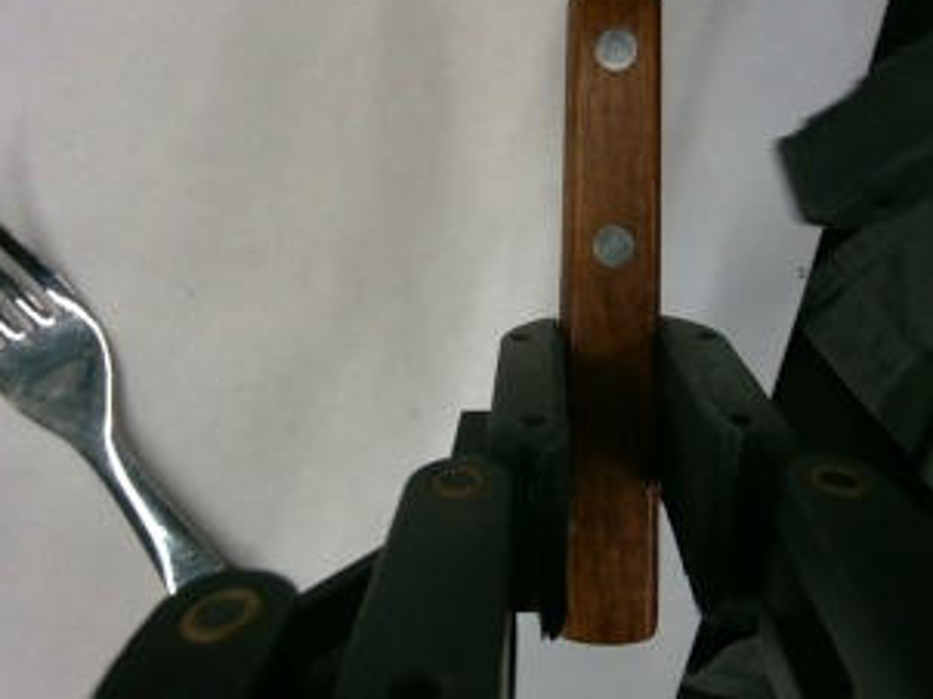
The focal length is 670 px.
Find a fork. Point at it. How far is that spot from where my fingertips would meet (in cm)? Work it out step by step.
Where the fingertips would meet: at (609, 373), depth ≈ 11.4 cm
Fork: at (26, 332), depth ≈ 14.4 cm
Ahead = object depth - fingertip depth = 14.4 - 11.4 = 3.0 cm
Right of the fingertips ≈ -12.4 cm
Down from the fingertips ≈ -0.7 cm
Straight-line distance = √(ahead² + right² + down²) = √(3.0² + (-12.4)² + (-0.7)²) = 12.8 cm
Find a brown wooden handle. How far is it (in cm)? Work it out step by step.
Position in the image: (613, 94)
Opposite edges: (563, 316), (656, 317)
Size in pixels = √((656 - 563)² + (317 - 316)²) = 93 px
True size ≈ 1.2 cm
Depth = focal length × true size / size in pixels = 670 × 1.2 / 93 = 8.6 cm
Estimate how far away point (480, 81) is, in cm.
16.1
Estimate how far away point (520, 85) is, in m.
0.163
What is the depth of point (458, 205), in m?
0.162
